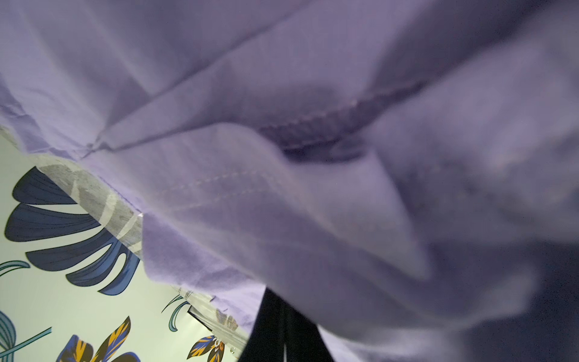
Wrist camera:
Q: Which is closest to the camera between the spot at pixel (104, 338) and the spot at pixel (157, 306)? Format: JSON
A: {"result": "spot at pixel (104, 338)"}
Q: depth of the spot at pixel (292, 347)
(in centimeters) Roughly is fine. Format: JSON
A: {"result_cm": 6}
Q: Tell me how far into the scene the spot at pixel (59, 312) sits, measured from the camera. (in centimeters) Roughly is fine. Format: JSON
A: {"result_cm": 27}
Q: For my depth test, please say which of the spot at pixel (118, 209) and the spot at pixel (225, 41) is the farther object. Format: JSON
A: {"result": "spot at pixel (118, 209)"}
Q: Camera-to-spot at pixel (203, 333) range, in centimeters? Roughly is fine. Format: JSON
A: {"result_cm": 41}
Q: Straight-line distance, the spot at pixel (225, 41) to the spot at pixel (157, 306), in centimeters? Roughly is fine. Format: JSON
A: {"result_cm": 45}
